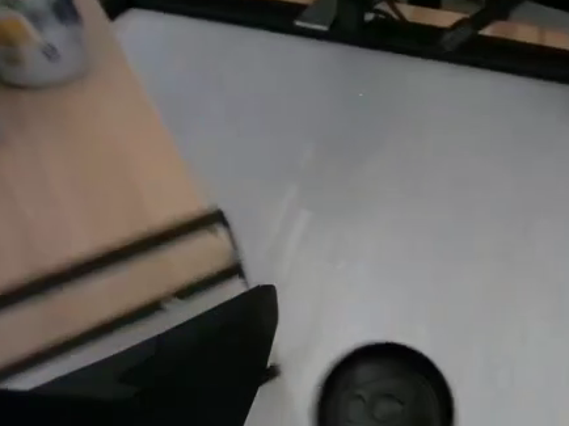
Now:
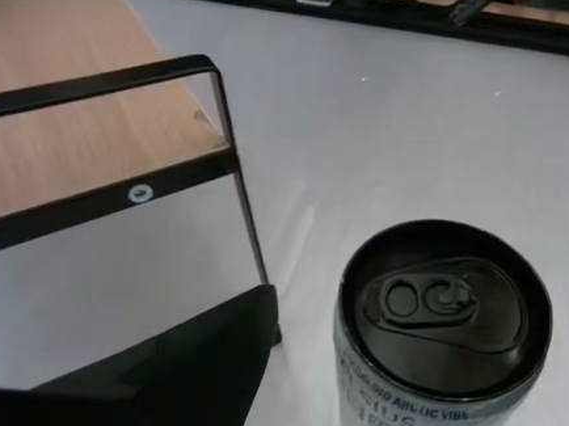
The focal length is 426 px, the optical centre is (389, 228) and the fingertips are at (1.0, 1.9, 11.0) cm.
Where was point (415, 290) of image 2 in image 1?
[365, 403]
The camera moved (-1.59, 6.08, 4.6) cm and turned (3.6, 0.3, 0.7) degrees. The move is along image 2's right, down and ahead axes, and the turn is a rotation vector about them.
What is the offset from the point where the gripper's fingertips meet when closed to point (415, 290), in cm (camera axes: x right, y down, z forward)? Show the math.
Same point in image 1: (365, 403)
Lens distortion: small
With the camera's turn undone = (365, 403) rotated by (-3.6, -0.3, -0.7) degrees = (364, 436)
Shift in y = 436 - 290 = 146 px
Pixels from centre = 436 - 228 = 208 px
Depth = (focal length × move down - pixels from centre × move ahead) / shift = (426 × 6.08 - 208 × 4.6) / 146 = (2590.08 - 956.8) / 146 = 1633.28 / 146 = 11.2 cm
Right of the camera = (x - centre x) × depth / focal length = (415 - 389) × 11.2 / 426 = 0.7 cm
Down from the camera = (y - centre y) × depth / focal length = (290 - 228) × 11.2 / 426 = 1.6 cm
From the fingertips = (right, down, depth) - fingertips = (0.7, 1.6, 11.2) - (1.0, 1.9, 11.0) = (-0.3, -0.3, 0.2) cm
Would closing now pinch that exact spot? yes
